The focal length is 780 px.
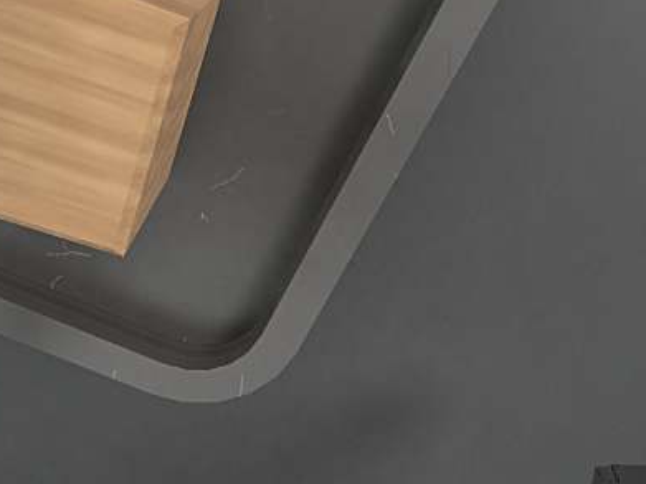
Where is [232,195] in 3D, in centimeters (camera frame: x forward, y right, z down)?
(12.5, -1.4, -0.7)

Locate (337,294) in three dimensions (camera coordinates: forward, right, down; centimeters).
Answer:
(13.9, 0.3, 0.9)

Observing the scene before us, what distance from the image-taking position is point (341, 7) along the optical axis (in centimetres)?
11.2

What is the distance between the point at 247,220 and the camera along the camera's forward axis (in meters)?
0.13

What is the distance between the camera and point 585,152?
0.13m

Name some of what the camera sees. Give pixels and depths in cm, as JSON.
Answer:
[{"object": "cube", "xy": [37, 73], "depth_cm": 8.6}, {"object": "tray", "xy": [276, 96], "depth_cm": 11.8}]

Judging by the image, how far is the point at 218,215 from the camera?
0.415ft

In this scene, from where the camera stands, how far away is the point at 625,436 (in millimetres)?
151

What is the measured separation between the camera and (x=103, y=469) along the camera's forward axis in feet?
0.51

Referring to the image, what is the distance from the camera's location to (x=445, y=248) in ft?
0.44

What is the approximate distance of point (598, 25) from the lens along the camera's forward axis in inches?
4.65
